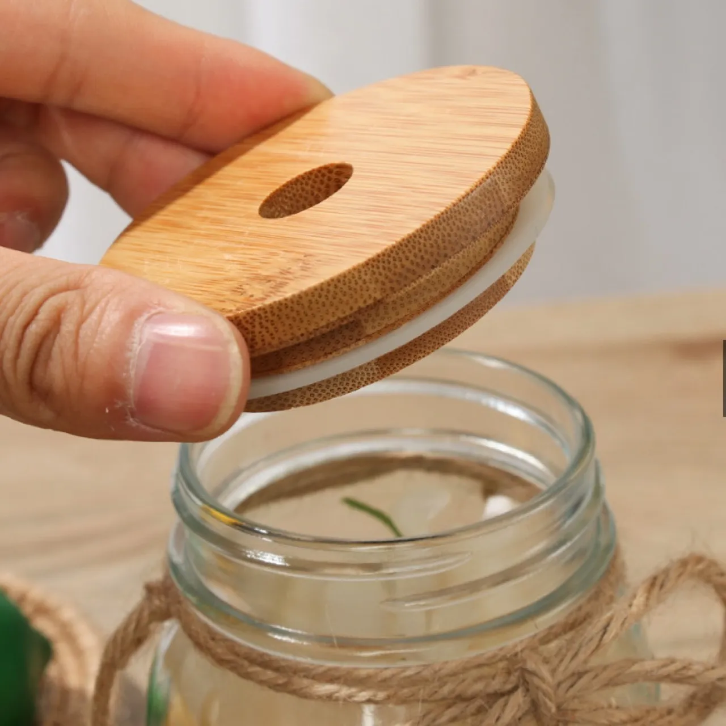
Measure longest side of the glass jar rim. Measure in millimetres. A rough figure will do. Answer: around 67 mm
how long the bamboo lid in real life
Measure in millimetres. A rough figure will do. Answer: around 68 mm
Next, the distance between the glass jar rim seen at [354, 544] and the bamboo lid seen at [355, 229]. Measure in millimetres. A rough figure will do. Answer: around 48 mm
